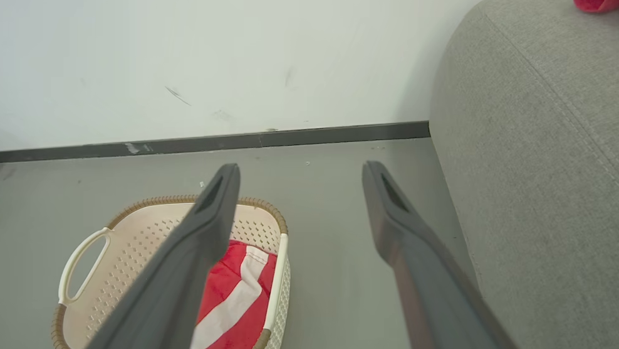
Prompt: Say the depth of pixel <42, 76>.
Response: About 61.8 centimeters.

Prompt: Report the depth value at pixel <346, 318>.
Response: Roughly 47.9 centimeters.

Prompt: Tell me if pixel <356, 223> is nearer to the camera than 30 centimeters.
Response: No.

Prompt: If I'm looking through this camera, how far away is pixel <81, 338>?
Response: It's 36.8 centimeters away.

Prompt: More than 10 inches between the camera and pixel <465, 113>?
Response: Yes.

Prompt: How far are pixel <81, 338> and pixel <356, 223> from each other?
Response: Looks like 44.0 centimeters.

